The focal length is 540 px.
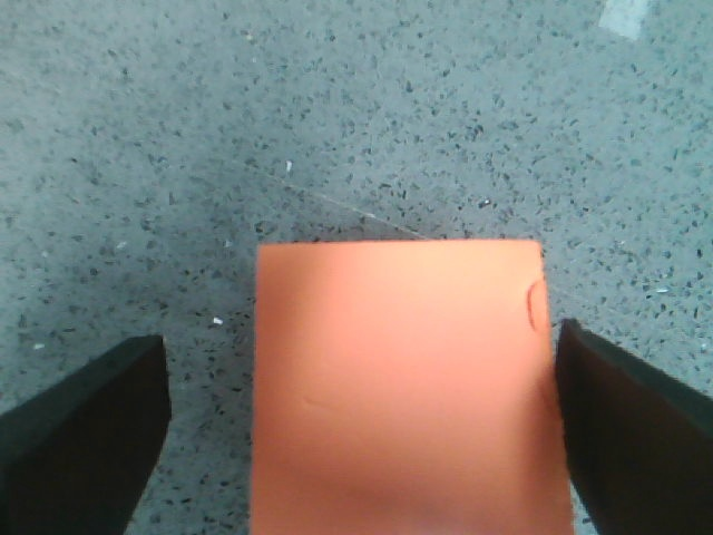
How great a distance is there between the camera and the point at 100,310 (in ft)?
0.55

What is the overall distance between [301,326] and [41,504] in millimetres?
55

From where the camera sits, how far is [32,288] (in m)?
0.17

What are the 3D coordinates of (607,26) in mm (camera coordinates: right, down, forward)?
(92, -79, 202)

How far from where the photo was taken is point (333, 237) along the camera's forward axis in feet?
0.58

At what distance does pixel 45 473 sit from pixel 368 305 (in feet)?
0.21

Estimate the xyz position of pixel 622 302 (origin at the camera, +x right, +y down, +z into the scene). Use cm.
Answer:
(8.5, 1.9, 17.6)

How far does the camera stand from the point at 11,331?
0.17m

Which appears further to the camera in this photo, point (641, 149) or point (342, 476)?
point (641, 149)

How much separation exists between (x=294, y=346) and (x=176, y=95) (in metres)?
0.12

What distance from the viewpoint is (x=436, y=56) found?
196 mm

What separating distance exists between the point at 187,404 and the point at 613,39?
192mm

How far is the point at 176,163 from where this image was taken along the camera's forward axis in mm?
182

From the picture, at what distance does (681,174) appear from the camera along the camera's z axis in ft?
0.62

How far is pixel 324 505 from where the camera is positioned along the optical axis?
0.10 m

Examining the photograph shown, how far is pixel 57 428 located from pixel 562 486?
0.09 meters

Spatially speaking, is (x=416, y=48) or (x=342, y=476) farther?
(x=416, y=48)

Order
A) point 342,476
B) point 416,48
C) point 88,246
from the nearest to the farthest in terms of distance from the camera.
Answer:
1. point 342,476
2. point 88,246
3. point 416,48

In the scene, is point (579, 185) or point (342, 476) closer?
point (342, 476)

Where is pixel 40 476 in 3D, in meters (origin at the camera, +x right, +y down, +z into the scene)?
(-0.036, 0.027, 0.063)

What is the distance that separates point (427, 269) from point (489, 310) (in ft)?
0.05

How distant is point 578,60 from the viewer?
7.79 inches

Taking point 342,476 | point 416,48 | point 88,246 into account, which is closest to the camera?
point 342,476
